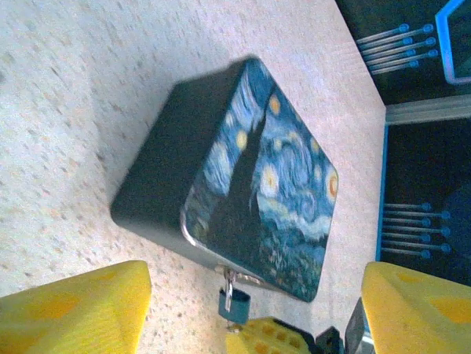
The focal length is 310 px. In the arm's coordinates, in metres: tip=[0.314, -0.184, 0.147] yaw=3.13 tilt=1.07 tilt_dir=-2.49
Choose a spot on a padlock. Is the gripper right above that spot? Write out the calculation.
Padlock: pixel (234, 302)
Where the gripper would land: (59, 238)
Gap right in the image ≈ 0.109 m
Gap up in the image ≈ -0.056 m
Image right, in the arm's axes = (cos(yaw), sin(yaw)) = (cos(3.13), sin(3.13)) = (-1.000, 0.012)
Image up, in the arm's axes = (-sin(yaw), cos(yaw)) = (-0.012, -1.000)
Move = gap right × image right + gap up × image up = 0.109 × (-1.000, 0.012) + (-0.056) × (-0.012, -1.000) = (-0.108, 0.057) m
Target = tip + move = (0.314, -0.184) + (-0.108, 0.057) = (0.206, -0.127) m
Distance to move = √((-0.108)² + 0.057²) = 0.122 m
Lined up (within 0.02 m)? 0.122 ≥ 0.02, so no
